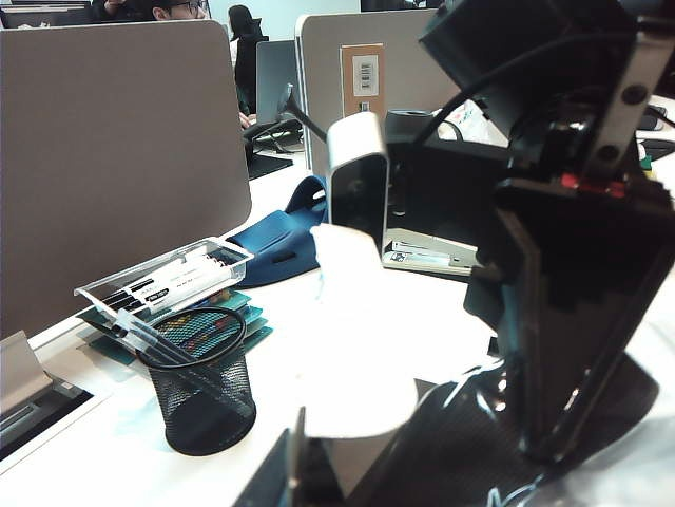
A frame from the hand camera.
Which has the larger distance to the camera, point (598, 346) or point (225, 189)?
point (225, 189)
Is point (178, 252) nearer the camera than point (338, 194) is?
No
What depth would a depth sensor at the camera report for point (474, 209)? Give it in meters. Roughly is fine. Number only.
0.19
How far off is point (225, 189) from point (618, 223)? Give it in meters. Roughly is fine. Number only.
0.70
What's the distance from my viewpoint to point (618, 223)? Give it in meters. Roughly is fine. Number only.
0.16
